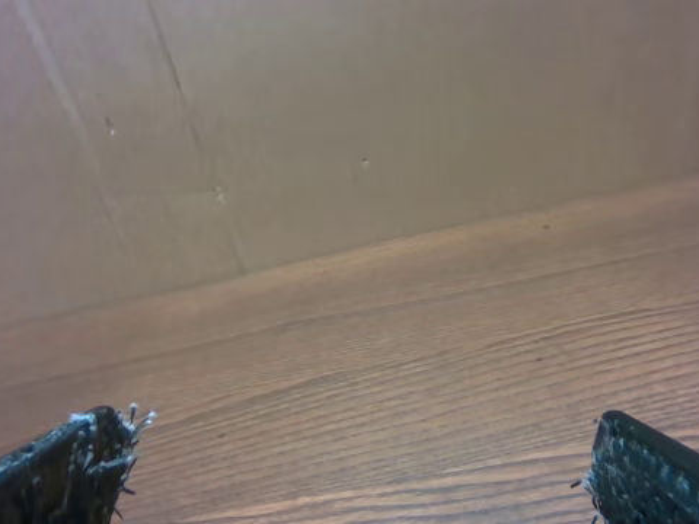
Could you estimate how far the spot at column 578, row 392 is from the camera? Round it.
approx. 32 centimetres

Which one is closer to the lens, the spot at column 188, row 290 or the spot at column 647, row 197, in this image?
the spot at column 647, row 197

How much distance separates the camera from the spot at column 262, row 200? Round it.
approx. 61 centimetres

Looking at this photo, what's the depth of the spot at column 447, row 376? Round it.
approx. 37 centimetres

